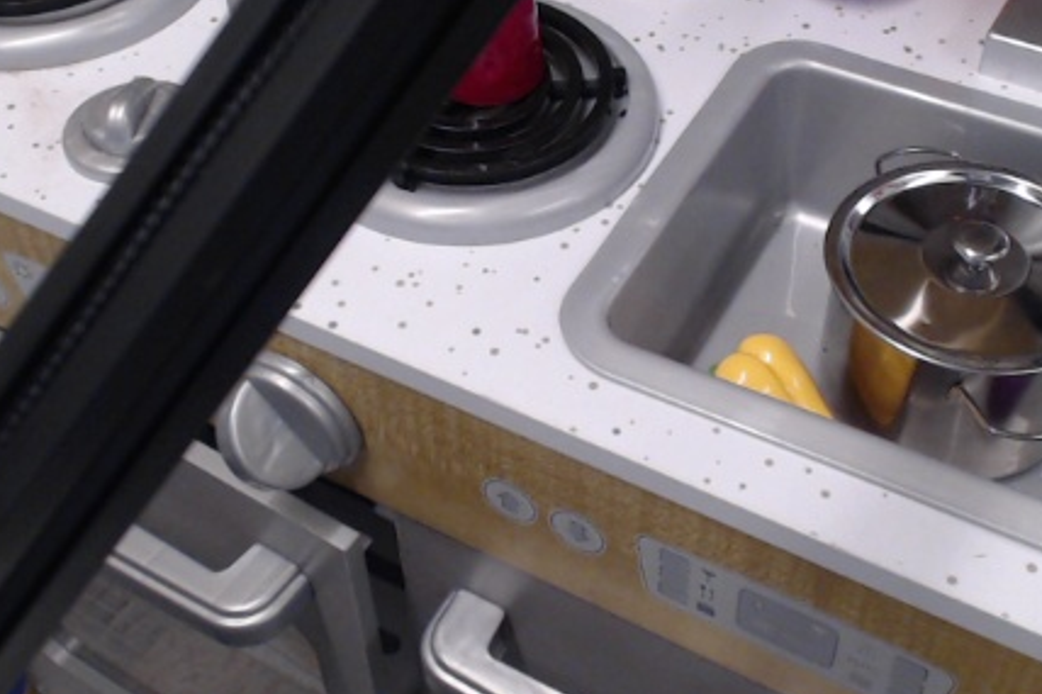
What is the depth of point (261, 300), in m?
0.185
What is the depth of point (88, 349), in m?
0.179
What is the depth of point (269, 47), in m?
0.177
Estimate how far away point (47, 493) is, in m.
0.181
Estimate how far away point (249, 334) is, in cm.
18.7
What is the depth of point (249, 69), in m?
0.178
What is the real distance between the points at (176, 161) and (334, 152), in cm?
2.0
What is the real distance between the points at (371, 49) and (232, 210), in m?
0.025
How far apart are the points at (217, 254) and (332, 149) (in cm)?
1.8
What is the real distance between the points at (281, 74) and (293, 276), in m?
0.027
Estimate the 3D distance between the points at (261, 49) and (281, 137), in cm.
1.3
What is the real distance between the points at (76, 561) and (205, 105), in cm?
6.2
